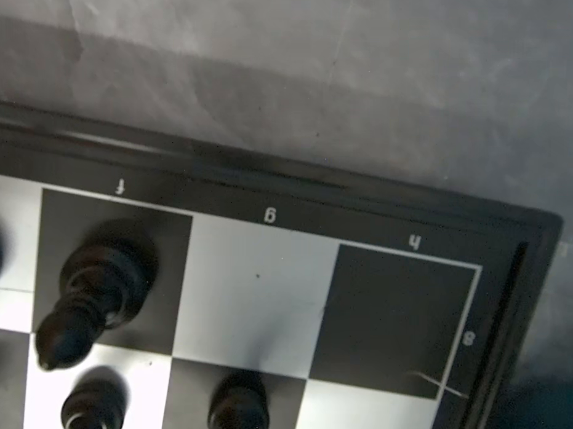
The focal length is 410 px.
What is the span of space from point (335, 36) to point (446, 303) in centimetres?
7.0

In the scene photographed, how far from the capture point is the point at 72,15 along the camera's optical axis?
0.102m

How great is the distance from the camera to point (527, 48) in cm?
11.9

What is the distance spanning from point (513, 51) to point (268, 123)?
67 millimetres

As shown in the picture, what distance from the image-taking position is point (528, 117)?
0.123 meters

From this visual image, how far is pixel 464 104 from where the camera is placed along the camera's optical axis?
4.73 inches

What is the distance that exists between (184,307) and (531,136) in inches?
4.12

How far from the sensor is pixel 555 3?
11.8cm

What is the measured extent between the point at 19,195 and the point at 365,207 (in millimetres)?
81

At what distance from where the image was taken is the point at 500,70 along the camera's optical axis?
0.393 ft

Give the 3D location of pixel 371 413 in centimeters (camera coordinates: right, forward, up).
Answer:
(2.2, 11.3, -5.0)

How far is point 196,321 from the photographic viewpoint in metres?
0.101

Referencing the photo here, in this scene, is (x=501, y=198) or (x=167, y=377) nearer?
(x=167, y=377)

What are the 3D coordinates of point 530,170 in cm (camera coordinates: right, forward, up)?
(6.8, 12.7, 1.2)

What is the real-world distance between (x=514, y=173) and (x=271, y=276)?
0.076 meters

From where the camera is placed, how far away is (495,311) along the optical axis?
0.112m

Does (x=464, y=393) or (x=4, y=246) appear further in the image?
(x=464, y=393)

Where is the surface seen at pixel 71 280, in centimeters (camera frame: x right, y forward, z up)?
(-4.7, 8.5, -1.3)

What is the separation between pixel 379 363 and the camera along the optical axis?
0.111 m

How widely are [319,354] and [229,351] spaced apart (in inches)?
0.91
